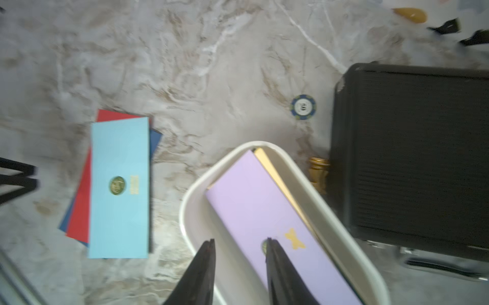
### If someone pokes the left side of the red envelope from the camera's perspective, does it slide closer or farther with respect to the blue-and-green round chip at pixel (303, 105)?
Closer

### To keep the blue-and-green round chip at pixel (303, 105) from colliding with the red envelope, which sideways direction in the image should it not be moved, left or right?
Left

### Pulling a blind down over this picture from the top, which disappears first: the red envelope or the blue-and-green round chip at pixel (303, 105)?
The blue-and-green round chip

